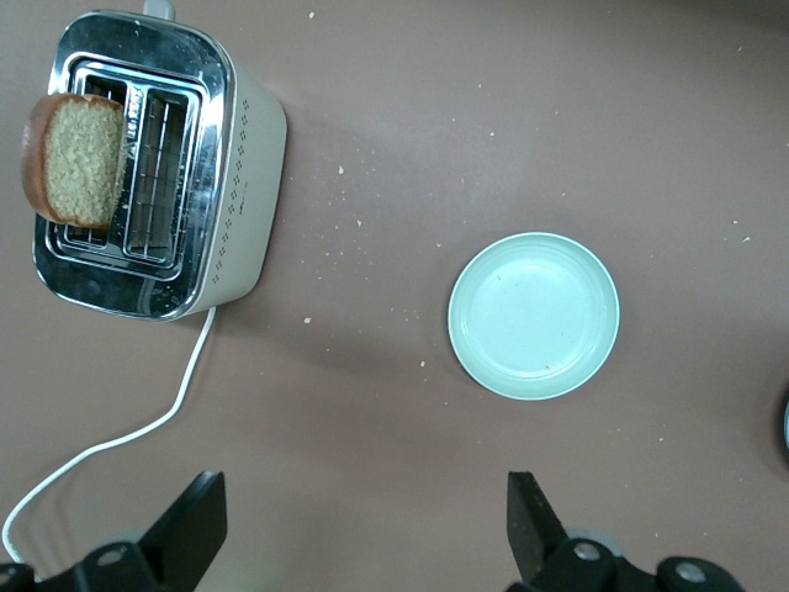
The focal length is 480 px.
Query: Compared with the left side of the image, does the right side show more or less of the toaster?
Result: Less
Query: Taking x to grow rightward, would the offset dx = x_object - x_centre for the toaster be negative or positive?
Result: Negative
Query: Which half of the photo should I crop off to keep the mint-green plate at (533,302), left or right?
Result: Left
